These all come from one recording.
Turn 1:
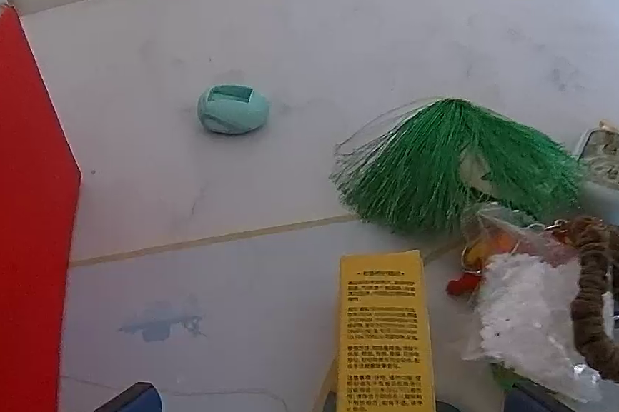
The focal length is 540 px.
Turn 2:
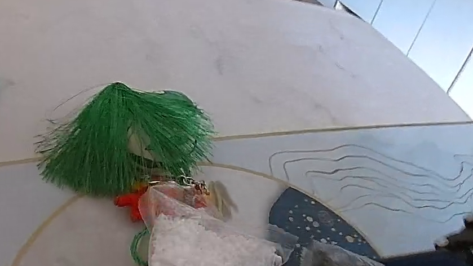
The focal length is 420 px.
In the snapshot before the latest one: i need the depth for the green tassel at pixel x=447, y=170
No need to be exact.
0.23 m
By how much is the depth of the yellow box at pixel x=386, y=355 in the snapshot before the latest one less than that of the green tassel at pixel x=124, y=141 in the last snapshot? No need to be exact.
0.07 m
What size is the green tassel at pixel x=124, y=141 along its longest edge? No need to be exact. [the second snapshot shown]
0.12 m
